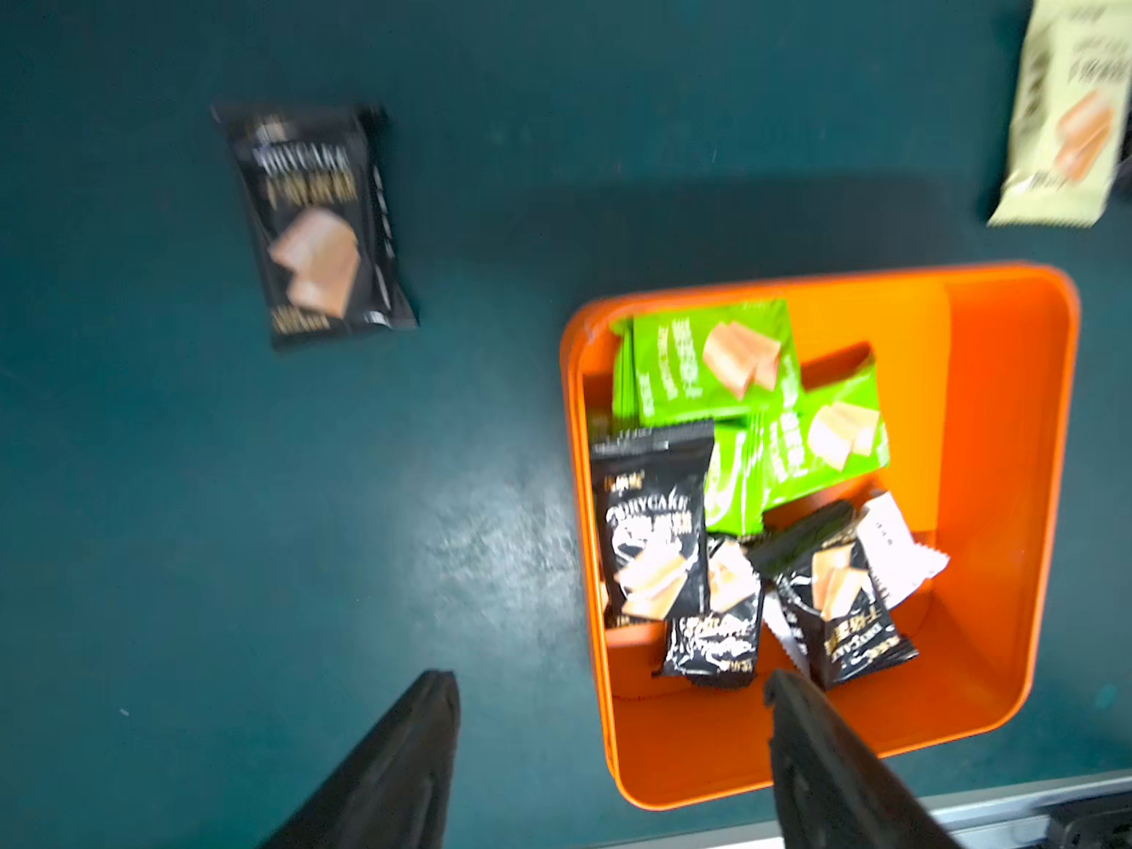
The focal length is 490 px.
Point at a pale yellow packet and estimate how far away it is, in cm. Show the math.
Location: (1082, 34)
Endpoints: (1015, 102), (1124, 123)
Span in pixels = sqrt((1124 - 1015)^2 + (123 - 102)^2) = 111 px
Actual span ≈ 4.4 cm
Distance = focal length * actual span / span in pixels = 490 * 4.4 / 111 = 19.4 cm
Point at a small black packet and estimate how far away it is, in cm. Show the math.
Location: (711, 645)
Endpoints: (704, 685), (732, 540)
Span in pixels = sqrt((732 - 704)^2 + (685 - 540)^2) = 148 px
Actual span ≈ 6.9 cm
Distance = focal length * actual span / span in pixels = 490 * 6.9 / 148 = 22.8 cm
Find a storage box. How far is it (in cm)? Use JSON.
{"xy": [969, 337], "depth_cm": 21.8}
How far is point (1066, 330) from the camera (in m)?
0.175
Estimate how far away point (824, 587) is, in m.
0.213
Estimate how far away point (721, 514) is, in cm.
20.6
